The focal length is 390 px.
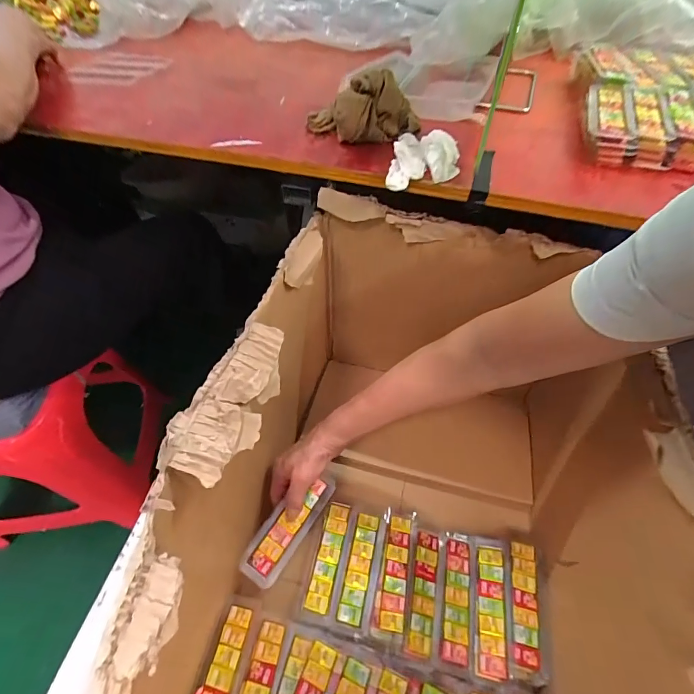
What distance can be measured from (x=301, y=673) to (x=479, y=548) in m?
0.242

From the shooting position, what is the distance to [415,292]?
0.528 meters

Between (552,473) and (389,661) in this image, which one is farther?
(552,473)

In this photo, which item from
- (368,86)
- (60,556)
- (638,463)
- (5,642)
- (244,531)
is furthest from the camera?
(60,556)

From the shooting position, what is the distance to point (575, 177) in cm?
43.1

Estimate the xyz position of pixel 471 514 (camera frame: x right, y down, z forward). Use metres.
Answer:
(0.173, 0.234, 0.555)

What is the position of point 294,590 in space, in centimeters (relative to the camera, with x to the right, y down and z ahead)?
(-6.6, 30.3, 49.2)

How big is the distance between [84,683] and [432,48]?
71.9 cm

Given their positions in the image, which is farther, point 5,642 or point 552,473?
point 5,642

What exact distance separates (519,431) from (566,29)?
0.624 m

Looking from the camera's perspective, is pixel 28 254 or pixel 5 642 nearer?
pixel 28 254

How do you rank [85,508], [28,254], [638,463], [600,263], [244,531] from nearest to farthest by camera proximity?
[600,263], [638,463], [244,531], [28,254], [85,508]

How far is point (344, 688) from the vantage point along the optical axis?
1.330 feet

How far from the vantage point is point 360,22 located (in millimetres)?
641

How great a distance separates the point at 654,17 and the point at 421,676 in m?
0.911

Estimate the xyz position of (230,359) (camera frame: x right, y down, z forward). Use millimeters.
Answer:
(-100, 10, 334)

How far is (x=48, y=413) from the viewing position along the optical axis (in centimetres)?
60.3

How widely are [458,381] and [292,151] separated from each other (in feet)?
1.041

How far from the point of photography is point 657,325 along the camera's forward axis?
282 millimetres

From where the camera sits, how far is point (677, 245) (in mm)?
237

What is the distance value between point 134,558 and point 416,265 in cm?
40.4

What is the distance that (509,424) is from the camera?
56.4 cm

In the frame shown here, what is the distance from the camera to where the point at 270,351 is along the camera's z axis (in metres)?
0.355
